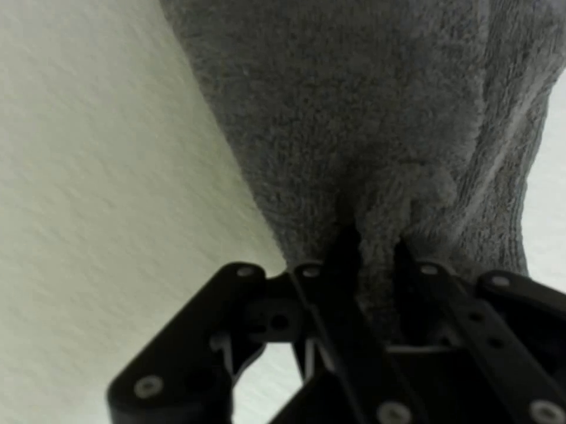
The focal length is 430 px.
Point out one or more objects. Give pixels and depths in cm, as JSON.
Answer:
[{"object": "grey towel", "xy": [381, 106], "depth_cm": 15.6}]

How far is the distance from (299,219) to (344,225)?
0.016m

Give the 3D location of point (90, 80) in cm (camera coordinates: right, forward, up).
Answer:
(-7.4, 16.8, 5.1)

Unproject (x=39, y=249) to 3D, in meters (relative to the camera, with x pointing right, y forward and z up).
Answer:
(-0.101, 0.182, -0.016)

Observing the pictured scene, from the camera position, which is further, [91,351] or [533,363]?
[91,351]

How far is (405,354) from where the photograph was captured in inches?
3.58

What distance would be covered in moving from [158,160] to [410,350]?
0.127 meters

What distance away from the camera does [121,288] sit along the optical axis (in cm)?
19.1

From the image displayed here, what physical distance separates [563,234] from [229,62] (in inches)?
7.98

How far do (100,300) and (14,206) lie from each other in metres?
0.052

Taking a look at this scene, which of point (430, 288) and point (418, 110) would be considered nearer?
point (430, 288)

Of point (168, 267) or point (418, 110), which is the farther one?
point (168, 267)

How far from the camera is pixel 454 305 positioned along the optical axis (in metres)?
0.102

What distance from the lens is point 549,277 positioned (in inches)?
9.52

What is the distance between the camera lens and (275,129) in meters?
0.154

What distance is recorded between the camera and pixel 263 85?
0.154m

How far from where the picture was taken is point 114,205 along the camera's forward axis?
0.182 m

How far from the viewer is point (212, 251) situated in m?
0.192
